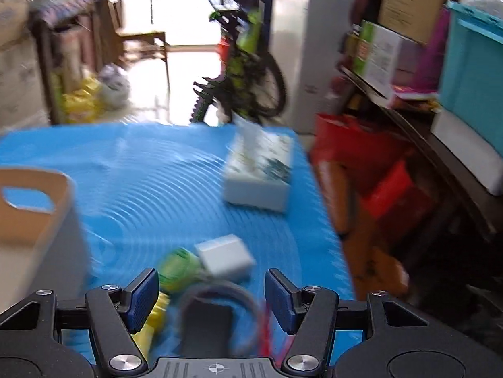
With a dark bar growing down from the image's top, would the tissue pack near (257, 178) stay uncovered longer than the white block near (225, 258)?
=> no
A tally swapped the sizes of the two items. Which item, the tissue pack or the white block near (225, 258), did it record as the small one?
=> the tissue pack
A tally swapped the sizes of the two items. Which item, the tissue pack or the white block near (225, 258), did it record as the small one?
=> the tissue pack
